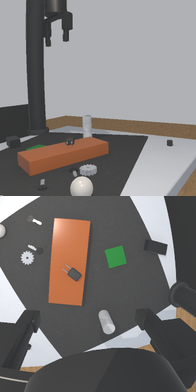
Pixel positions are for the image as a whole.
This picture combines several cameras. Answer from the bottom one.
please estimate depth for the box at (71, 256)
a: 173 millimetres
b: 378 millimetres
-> b
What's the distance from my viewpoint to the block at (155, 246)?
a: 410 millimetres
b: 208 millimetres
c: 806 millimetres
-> a
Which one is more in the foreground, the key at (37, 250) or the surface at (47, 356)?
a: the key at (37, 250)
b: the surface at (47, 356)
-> a
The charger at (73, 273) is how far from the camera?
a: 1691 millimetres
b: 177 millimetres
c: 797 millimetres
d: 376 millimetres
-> d
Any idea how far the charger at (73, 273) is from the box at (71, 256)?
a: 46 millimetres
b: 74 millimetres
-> a
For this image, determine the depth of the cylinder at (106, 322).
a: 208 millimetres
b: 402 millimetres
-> b
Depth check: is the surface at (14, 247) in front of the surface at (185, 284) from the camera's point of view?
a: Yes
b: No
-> a
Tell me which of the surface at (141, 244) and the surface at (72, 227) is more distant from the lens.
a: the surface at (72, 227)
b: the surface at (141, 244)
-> b
